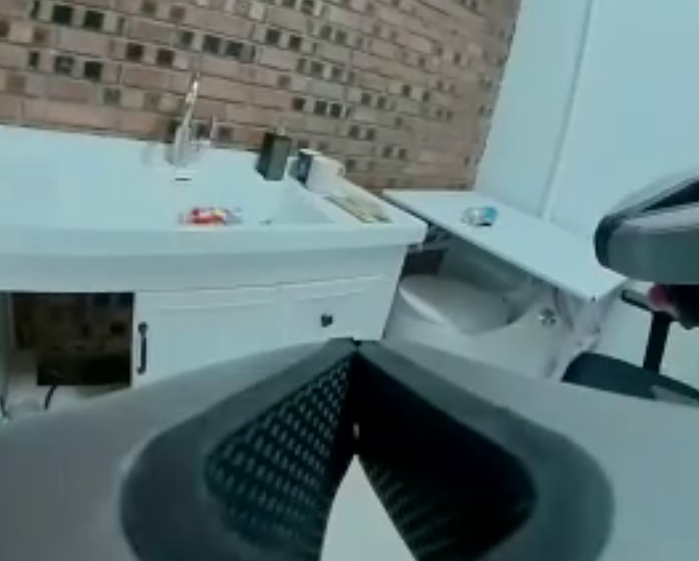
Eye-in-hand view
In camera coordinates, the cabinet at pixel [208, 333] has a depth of 83.8 centimetres.
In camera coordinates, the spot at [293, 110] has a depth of 116.0 centimetres.
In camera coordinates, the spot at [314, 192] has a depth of 112.9 centimetres.
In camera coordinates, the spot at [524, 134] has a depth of 157.7 centimetres.
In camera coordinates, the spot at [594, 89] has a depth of 128.8 centimetres.
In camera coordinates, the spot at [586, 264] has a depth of 111.2 centimetres.
